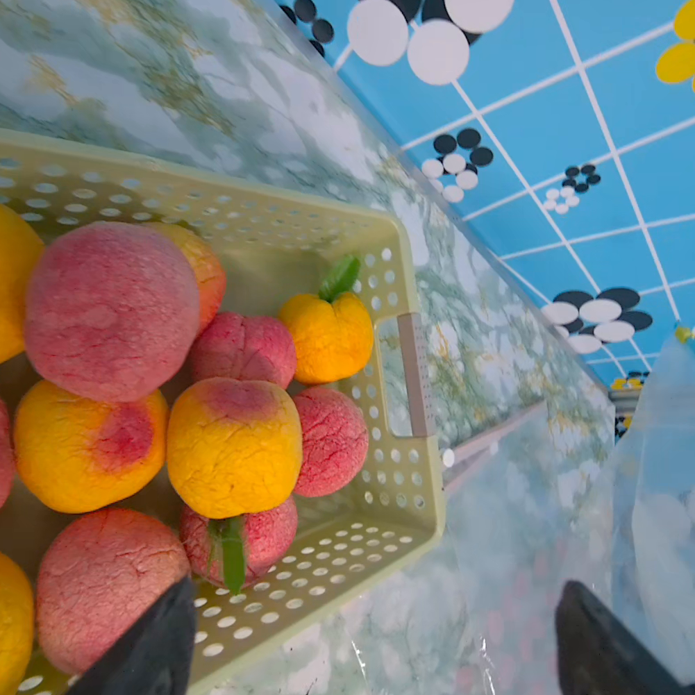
What's the forward offset of the pink peach at 105,585 from the fingertips along the tool axis?
=> 7.6 cm
Check whether the pink peach at 105,585 lies right of the TCP. (yes/no)
=> no
Compute the left/right, up/down and forward/back components of the move to the basket at 83,174, in the hand frame.
=> 12.3 cm left, then 5.8 cm up, then 14.9 cm forward
